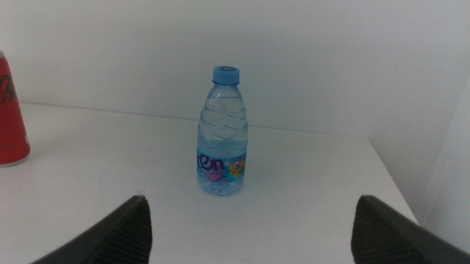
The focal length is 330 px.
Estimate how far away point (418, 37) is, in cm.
57.2
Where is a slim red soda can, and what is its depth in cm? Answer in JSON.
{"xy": [13, 138], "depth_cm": 45.9}
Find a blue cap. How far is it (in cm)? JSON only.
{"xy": [225, 75], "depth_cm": 38.0}
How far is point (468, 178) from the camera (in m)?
0.561
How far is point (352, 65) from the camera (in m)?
0.604
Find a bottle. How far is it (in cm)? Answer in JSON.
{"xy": [222, 128], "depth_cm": 39.9}
